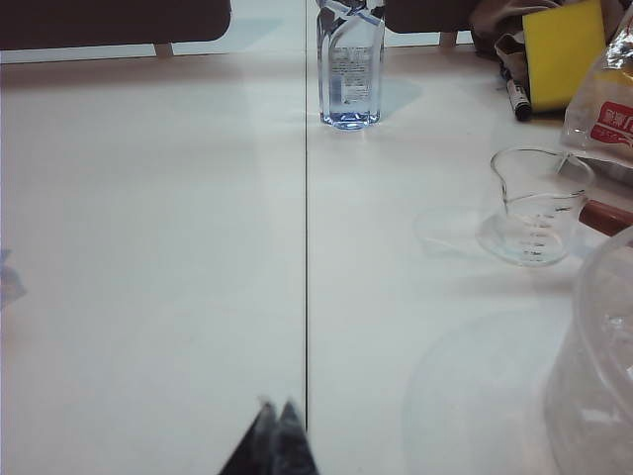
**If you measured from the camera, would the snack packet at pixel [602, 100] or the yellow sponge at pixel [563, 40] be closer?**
snack packet

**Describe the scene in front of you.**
I'm looking across a white table with a dark seam running down it. A clear bottle stands towards the back, and on the right there are a glass measuring cup, a large clear container, a plastic packet and a flat yellow item. The rest of the table is mostly empty, and dark chair backs are visible behind it.

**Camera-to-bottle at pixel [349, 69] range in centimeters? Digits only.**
41.7

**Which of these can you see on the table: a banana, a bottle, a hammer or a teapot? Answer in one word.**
Bottle

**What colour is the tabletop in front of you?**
The tabletop is white.

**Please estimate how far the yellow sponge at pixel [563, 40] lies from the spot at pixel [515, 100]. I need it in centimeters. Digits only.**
6.7

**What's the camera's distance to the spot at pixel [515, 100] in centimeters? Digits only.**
45.8

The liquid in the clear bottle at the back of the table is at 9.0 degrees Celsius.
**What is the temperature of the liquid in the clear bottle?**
The liquid in the clear bottle is at 9.0 degrees Celsius.

